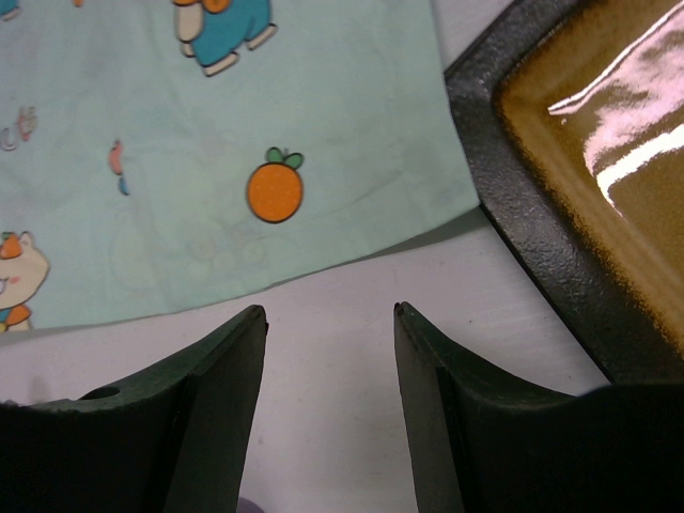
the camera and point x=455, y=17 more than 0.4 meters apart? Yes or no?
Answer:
no
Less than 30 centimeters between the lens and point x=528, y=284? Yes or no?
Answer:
yes
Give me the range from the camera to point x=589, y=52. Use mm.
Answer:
Roughly 157 millimeters.
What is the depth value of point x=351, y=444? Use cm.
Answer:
21.2 centimeters or so.
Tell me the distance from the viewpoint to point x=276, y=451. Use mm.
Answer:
Maybe 232 millimeters.
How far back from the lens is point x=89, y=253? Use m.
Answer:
0.309 meters.
